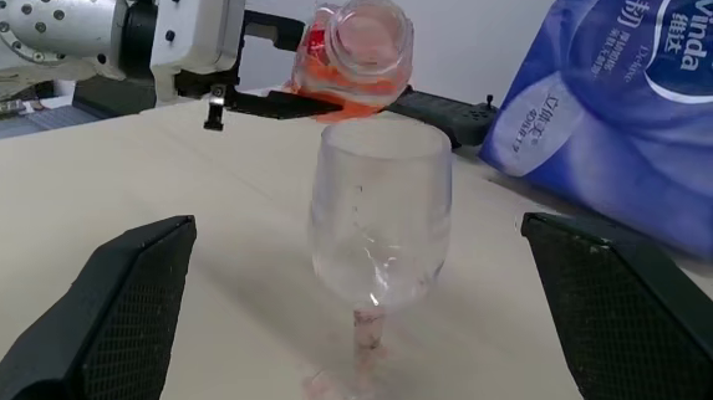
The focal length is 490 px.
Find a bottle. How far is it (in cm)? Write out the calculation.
Position in the image: (355, 54)
Edge pixels: (296, 58), (411, 58)
Apparent span = 411 - 296 = 115 px
Real span ≈ 6.4 cm
Depth = focal length * real span / apparent span = 490 * 6.4 / 115 = 27.3 cm
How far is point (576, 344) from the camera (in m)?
0.083
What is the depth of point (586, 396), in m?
0.080
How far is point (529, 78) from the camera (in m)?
0.560
